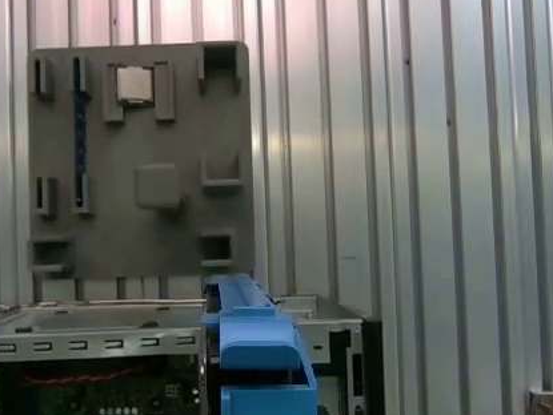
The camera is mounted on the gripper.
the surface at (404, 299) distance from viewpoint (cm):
51.4
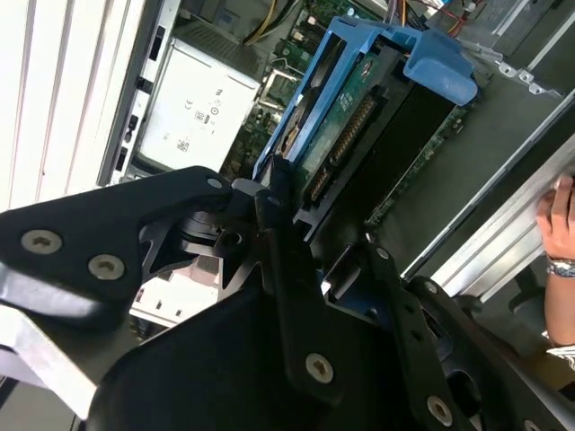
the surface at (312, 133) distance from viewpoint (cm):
14.8
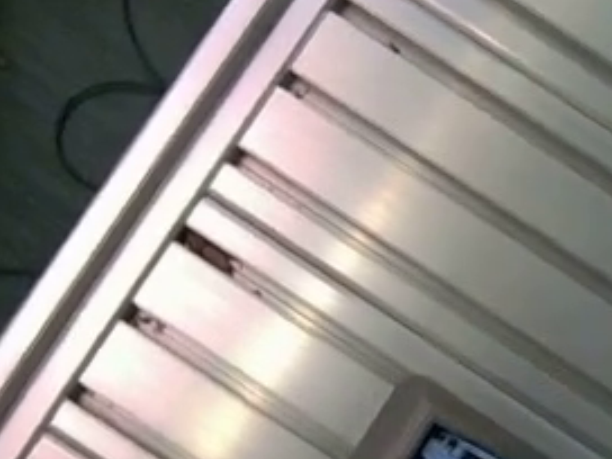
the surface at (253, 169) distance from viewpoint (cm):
40.0
